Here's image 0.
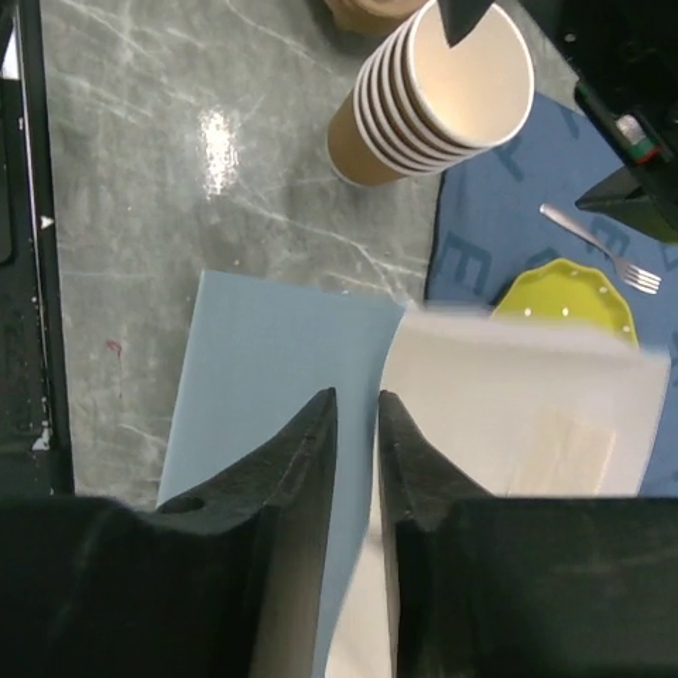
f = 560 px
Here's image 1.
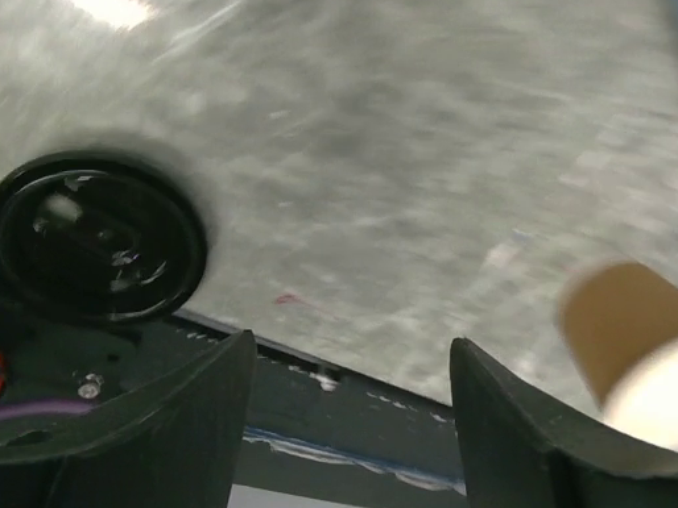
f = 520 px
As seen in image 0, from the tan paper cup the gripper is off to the left.
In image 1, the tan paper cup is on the right.
